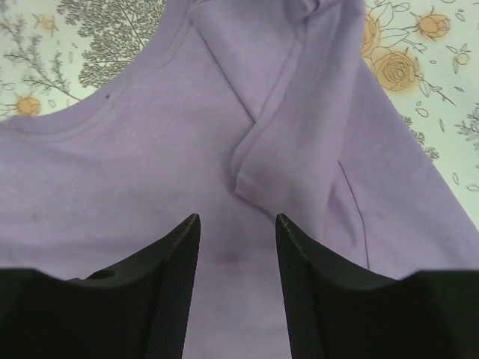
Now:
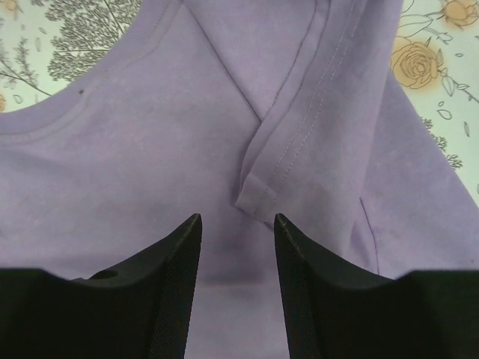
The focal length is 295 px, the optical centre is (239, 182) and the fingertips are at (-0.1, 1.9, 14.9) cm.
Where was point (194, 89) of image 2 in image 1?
[206, 93]
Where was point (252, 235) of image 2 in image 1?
[250, 219]
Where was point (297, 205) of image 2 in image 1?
[282, 196]
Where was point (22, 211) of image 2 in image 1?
[54, 199]
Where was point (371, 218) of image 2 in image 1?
[360, 203]
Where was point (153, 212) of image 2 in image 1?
[168, 199]
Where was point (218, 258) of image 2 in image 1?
[220, 239]
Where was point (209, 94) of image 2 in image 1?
[218, 97]
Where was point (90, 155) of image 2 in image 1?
[114, 150]
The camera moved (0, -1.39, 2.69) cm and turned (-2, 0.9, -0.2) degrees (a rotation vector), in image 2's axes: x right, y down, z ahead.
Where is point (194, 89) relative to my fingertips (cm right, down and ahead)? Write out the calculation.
Same point in image 1: (206, 93)
Lens distortion: small
With the camera's turn undone = (206, 93) rotated by (2, -0.9, 0.2) degrees = (201, 81)
Parallax in y = 81 - 89 = -8 px, too small to triangulate
Depth by eye ≈ 18.5 cm
Right of the camera = (x - centre x) · depth / focal length = (194 - 239) · 18.5 / 295 = -2.8 cm
Down from the camera = (y - centre y) · depth / focal length = (89 - 182) · 18.5 / 295 = -5.8 cm
From the fingertips = (right, down, depth) - fingertips = (-2.8, -5.8, 18.5) - (-0.1, 1.9, 14.9) = (-2.7, -7.7, 3.6) cm
Would the fingertips close on that exact spot? no
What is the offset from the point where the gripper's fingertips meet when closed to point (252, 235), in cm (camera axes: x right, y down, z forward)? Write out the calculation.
Same point in image 1: (250, 219)
Lens distortion: small
With the camera's turn undone = (250, 219) rotated by (2, -0.9, 0.2) degrees = (245, 209)
Parallax in y = 209 - 235 = -26 px
Pixels from centre = 209 - 182 = 27 px
Depth = (focal length · move down - pixels from centre · move ahead) / parallax = (295 · (-1.39) - 27 · 2.69) / (-26) = (-410.05 - 72.63) / (-26) = -482.68 / (-26) = 18.6 cm
Right of the camera = (x - centre x) · depth / focal length = (252 - 239) · 18.6 / 295 = 0.8 cm
Down from the camera = (y - centre y) · depth / focal length = (235 - 182) · 18.6 / 295 = 3.3 cm
From the fingertips = (right, down, depth) - fingertips = (0.8, 3.3, 18.6) - (-0.1, 1.9, 14.9) = (0.9, 1.4, 3.7) cm
Would the fingertips close on that exact spot? no
